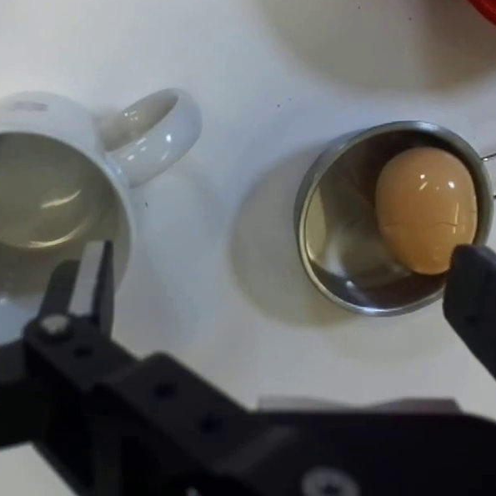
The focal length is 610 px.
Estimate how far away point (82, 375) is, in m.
0.101
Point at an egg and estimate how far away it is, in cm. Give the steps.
Pixel: (426, 190)
Edges: (426, 147), (426, 274)
Apparent size = 274 − 147 = 127 px
Actual size ≈ 6.0 cm
Distance from the camera = focal length × actual size / apparent size = 610 × 6.0 / 127 = 28.8 cm
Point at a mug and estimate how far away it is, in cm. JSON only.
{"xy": [15, 197], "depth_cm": 29.4}
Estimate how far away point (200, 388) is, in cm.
9.2
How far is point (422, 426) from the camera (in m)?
0.094
